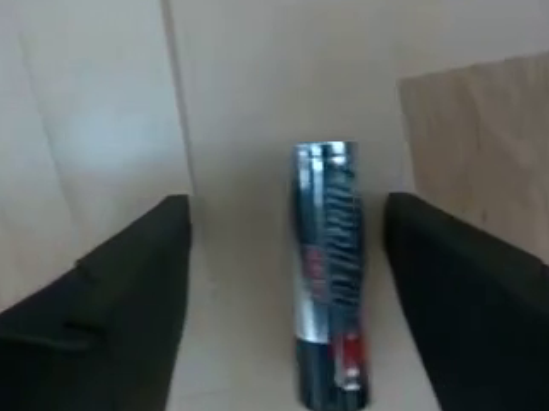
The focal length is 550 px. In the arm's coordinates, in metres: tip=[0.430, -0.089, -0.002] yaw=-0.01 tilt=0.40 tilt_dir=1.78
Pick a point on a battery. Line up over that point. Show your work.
Battery: at (328, 214)
Spot straight below the gripper: (288, 222)
Error right in the image ≈ 0.007 m
Error up in the image ≈ 0.003 m
Image right, in the arm's axes = (cos(yaw), sin(yaw)) = (cos(-0.01), sin(-0.01)) = (1.000, -0.010)
Image up, in the arm's axes = (-sin(yaw), cos(yaw)) = (0.010, 1.000)
Move = error right × image right + error up × image up = 0.007 × (1.000, -0.010) + 0.003 × (0.010, 1.000) = (0.007, 0.003) m
Goal = tip + move = (0.430, -0.089) + (0.007, 0.003) = (0.437, -0.086) m
Distance to move = √(0.007² + 0.003²) = 0.008 m
Lined up before moving (within 0.02 m)? 0.008 < 0.02, so yes
